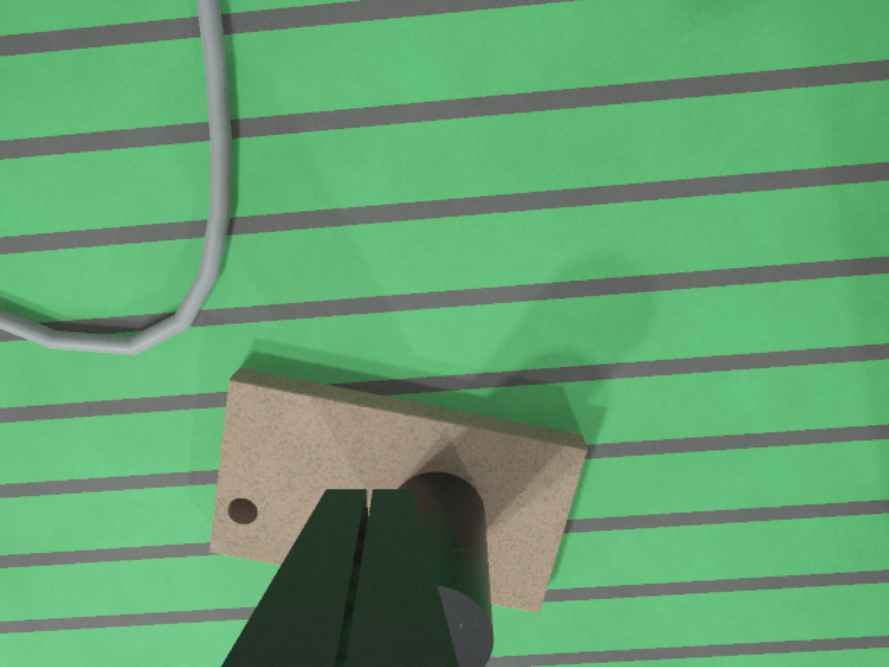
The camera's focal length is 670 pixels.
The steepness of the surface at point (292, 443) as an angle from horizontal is 0 degrees.
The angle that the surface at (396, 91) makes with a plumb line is 90 degrees.
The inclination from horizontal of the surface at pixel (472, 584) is 90 degrees.
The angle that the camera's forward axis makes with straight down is 17 degrees.
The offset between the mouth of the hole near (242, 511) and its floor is 0.010 metres.
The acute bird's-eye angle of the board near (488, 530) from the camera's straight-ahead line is 82 degrees.
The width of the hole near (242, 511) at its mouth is 0.011 metres.
